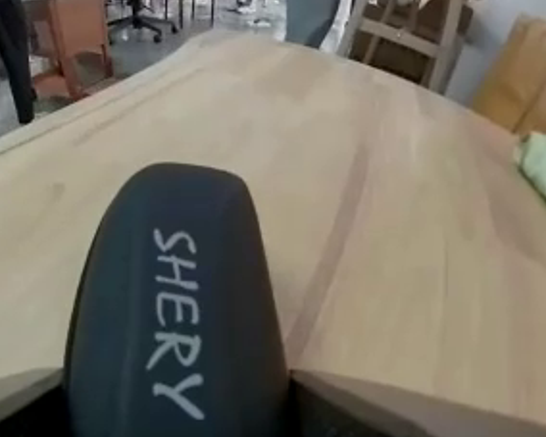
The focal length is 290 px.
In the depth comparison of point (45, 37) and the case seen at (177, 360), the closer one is the case seen at (177, 360).
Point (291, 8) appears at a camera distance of 52.2 inches.
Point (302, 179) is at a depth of 9.6 inches.
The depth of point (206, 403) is 2.6 inches.
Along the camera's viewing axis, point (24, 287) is 4.7 inches out.
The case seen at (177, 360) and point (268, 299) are 1.7 inches apart.
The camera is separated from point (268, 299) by 4.1 inches.
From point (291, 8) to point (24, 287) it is 64.7 inches.
